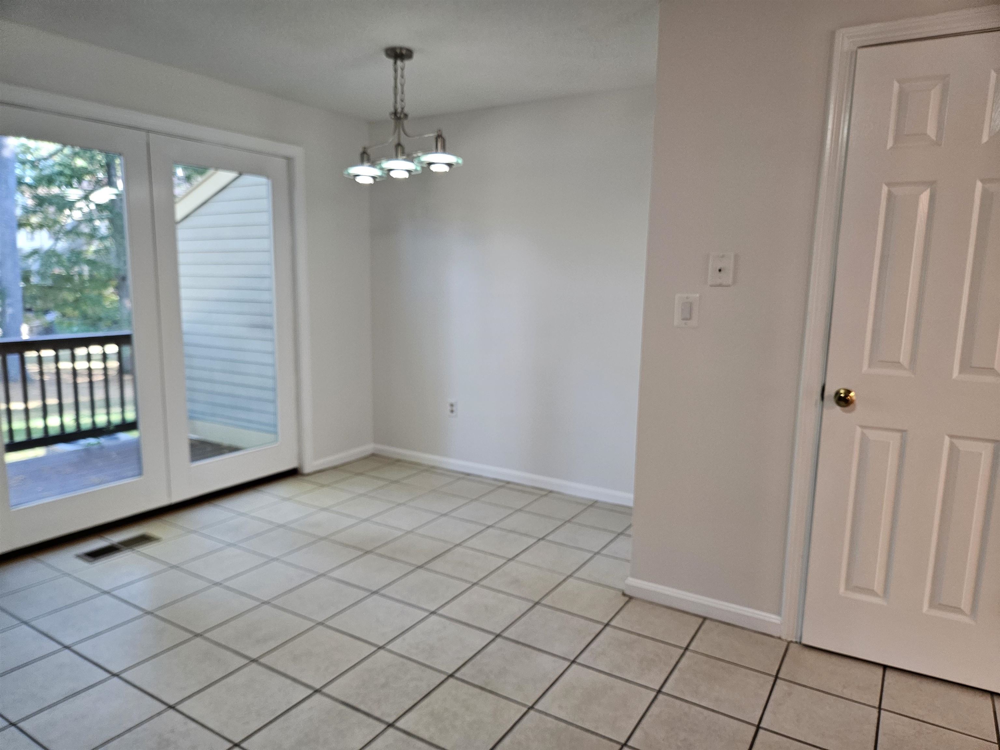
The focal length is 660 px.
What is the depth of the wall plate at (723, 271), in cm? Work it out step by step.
Edge pixels: (721, 253), (721, 286)
Physical size ≈ 12.1 cm
Size in pixels = 286 - 253 = 33 px
Distance from the camera = focal length * physical size / size in pixels = 660 * 12.1 / 33 = 242.0 cm
